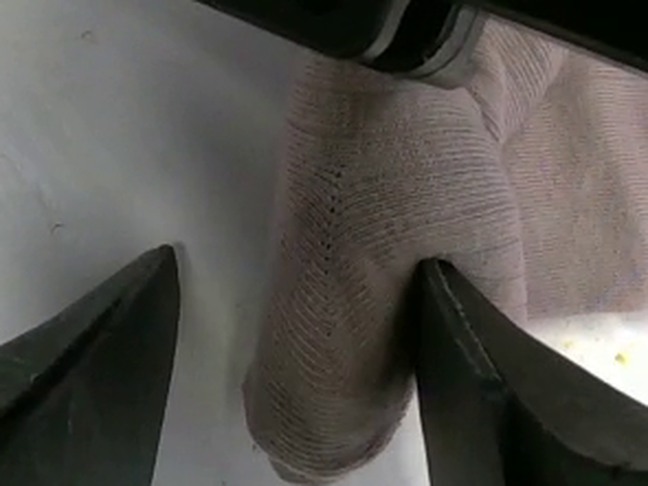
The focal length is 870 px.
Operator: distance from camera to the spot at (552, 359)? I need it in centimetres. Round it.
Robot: Approx. 10 centimetres
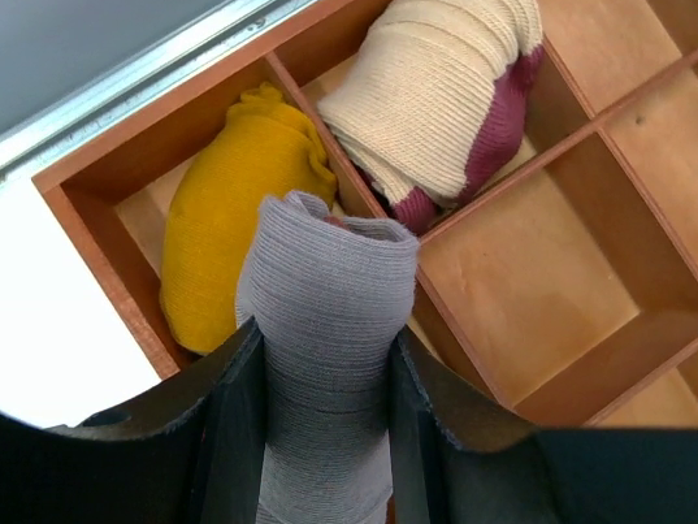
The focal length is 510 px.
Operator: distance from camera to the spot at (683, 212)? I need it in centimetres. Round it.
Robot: Approx. 23 centimetres
